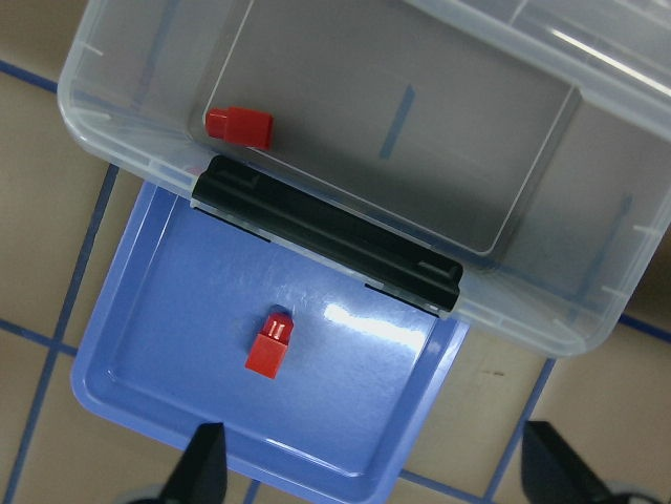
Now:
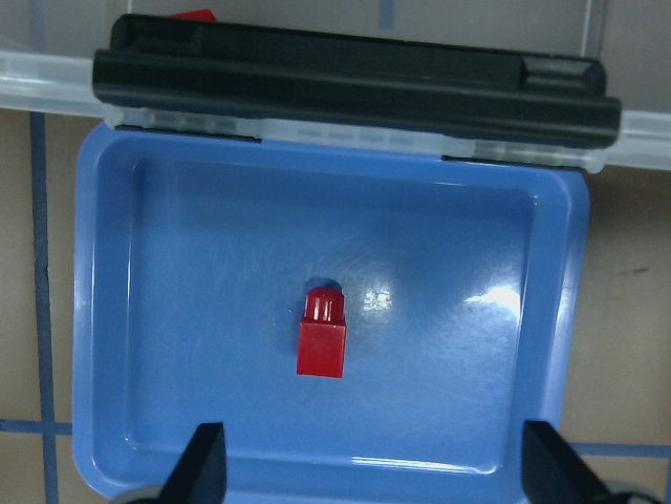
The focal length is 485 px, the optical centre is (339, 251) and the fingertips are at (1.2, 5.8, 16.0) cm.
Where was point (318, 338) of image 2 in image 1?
[266, 348]
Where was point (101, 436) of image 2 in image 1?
[94, 365]
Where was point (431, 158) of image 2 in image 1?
[358, 282]
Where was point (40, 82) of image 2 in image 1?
[165, 176]
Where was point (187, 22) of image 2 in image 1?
[251, 169]
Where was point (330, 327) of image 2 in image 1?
[277, 343]
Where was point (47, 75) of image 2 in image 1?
[170, 174]
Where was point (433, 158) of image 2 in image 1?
[359, 282]
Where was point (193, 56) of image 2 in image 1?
[250, 193]
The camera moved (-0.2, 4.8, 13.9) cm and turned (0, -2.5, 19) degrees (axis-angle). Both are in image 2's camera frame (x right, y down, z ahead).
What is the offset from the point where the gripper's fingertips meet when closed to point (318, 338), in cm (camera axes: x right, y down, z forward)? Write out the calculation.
In image 1: (266, 348)
Lens distortion: small
Corrected for the turn = (266, 348) rotated by (0, 2.5, -19) degrees = (322, 363)
Shift in y = 363 − 338 = 25 px
Pixels from centre = 363 − 251 = 112 px
Depth = (focal length × move down − pixels from centre × move ahead) ÷ shift = (485 × 4.8 − 112 × 13.9) ÷ 25 = (2328 − 1556.8) ÷ 25 = 771.2 ÷ 25 = 30.8 cm
Right of the camera = (x − centre x) × depth ÷ focal length = (318 − 339) × 30.8 ÷ 485 = -1.3 cm
Down from the camera = (y − centre y) × depth ÷ focal length = (338 − 251) × 30.8 ÷ 485 = 5.5 cm
From the fingertips = (right, down, depth) − fingertips = (-1.3, 5.5, 30.8) − (1.2, 5.8, 16.0) = (-2.5, -0.3, 14.8) cm
Between the fingers? no
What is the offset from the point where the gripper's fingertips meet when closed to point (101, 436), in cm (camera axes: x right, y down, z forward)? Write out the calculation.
In image 1: (94, 365)
Lens distortion: small
Corrected for the turn = (94, 365) rotated by (0, 2.5, -19) degrees = (169, 432)
Shift in x = 169 − 101 = 68 px
Pixels from centre = 169 − 339 = -170 px
Depth = (focal length × move right − pixels from centre × move ahead) ÷ shift = (485 × (-0.2) − (-170) × 13.9) ÷ 68 = (-97 − (-2363)) ÷ 68 = 2266 ÷ 68 = 33.3 cm
Right of the camera = (x − centre x) × depth ÷ focal length = (101 − 339) × 33.3 ÷ 485 = -16.3 cm
Down from the camera = (y − centre y) × depth ÷ focal length = (436 − 251) × 33.3 ÷ 485 = 12.7 cm
From the fingertips = (right, down, depth) − fingertips = (-16.3, 12.7, 33.3) − (1.2, 5.8, 16.0) = (-17.5, 6.9, 17.3) cm
Between the fingers? no
